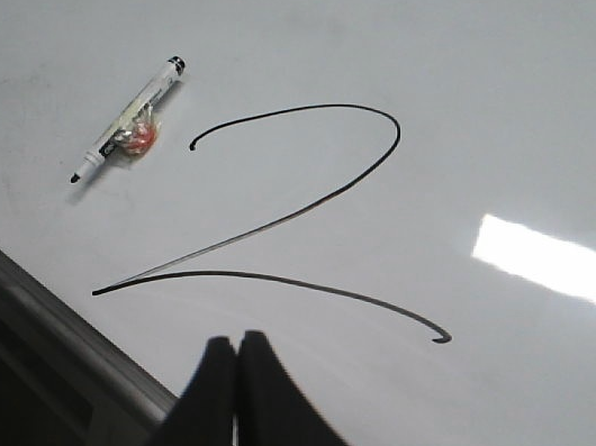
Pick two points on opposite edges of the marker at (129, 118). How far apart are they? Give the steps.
Real span ≈ 13.6 cm
Edges: (73, 182), (182, 60)
Apparent span = √((182 - 73)² + (182 - 60)²) = 164 px
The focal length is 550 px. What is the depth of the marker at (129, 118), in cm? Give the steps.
Distance from the camera = focal length × real span / apparent span = 550 × 13.6 / 164 = 45.6 cm
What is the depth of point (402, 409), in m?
0.30
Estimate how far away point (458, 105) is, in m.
0.39
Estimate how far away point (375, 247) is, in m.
0.35
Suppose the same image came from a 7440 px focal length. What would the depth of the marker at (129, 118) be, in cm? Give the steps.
Distance from the camera = focal length × real span / apparent span = 7440 × 13.6 / 164 = 617.0 cm
